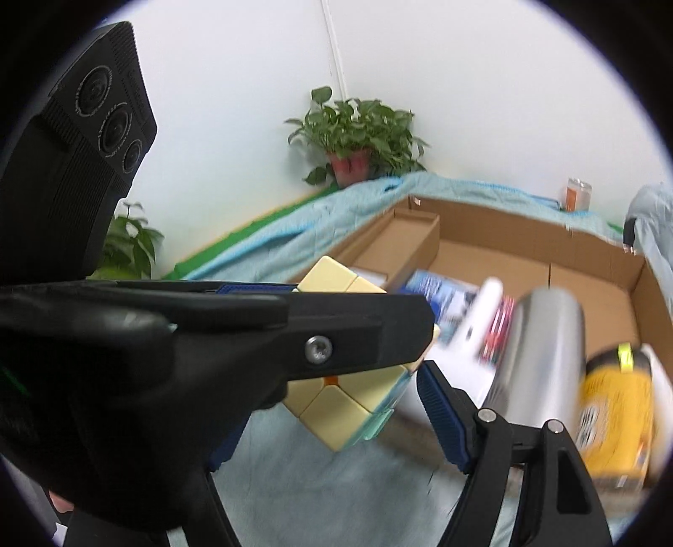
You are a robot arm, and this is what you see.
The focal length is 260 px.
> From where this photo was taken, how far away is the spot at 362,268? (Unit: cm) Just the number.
32.4
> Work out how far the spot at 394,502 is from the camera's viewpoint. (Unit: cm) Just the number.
14.6
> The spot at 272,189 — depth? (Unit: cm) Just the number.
84.6
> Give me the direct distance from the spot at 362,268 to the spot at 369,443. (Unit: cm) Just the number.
20.6
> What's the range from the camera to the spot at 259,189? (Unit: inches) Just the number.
31.8
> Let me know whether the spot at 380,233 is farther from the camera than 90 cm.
No
